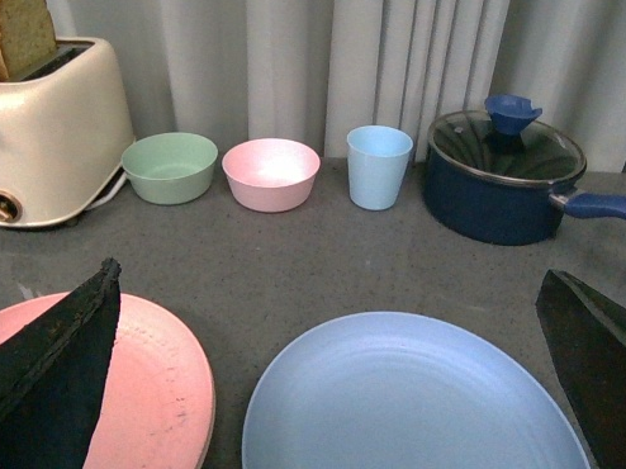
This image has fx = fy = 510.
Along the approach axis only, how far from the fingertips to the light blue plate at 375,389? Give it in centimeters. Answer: 17 centimeters
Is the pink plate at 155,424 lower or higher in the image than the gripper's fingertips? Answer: lower
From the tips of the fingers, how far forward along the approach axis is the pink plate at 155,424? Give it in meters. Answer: 0.14 meters
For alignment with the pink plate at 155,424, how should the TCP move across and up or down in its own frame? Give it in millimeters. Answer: 100 millimeters left and 263 millimeters down
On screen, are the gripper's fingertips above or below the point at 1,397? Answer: above
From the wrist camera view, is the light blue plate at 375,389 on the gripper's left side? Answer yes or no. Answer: no
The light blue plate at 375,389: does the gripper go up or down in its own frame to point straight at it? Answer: down
